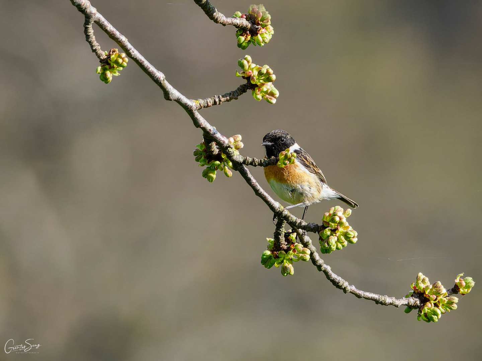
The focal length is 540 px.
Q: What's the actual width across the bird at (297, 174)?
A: 0.053m
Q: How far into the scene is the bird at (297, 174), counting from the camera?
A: 0.570m
